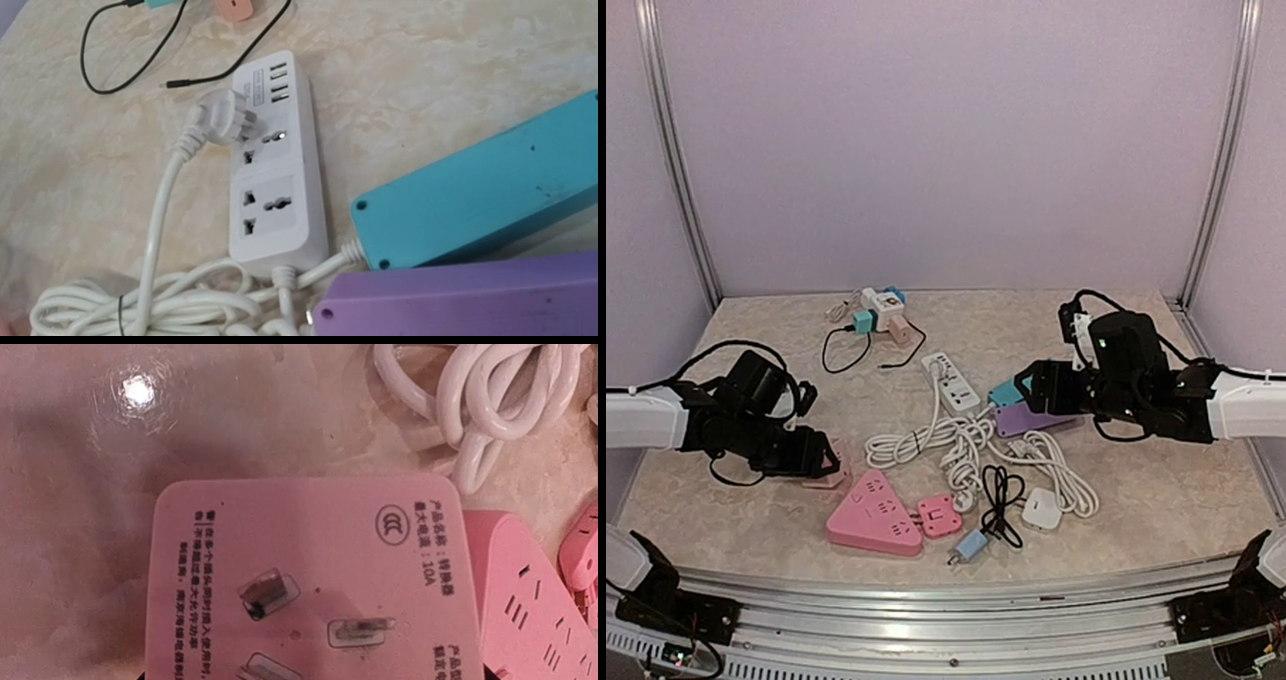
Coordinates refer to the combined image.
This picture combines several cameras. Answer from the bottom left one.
the plug @ (313, 606) up/down from approach axis (gripper frame): up: 0.03 m
